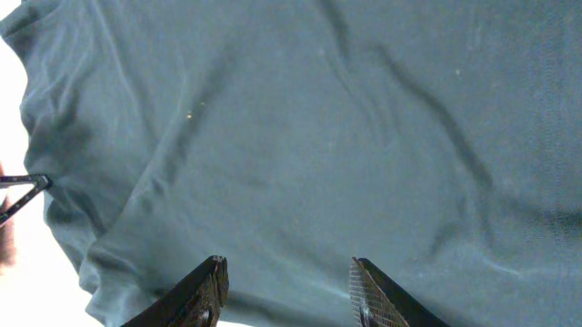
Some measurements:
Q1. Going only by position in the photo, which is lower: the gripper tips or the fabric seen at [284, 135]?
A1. The gripper tips are lower in the photo.

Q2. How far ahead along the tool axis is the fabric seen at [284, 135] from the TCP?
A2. Around 0.163m to go.

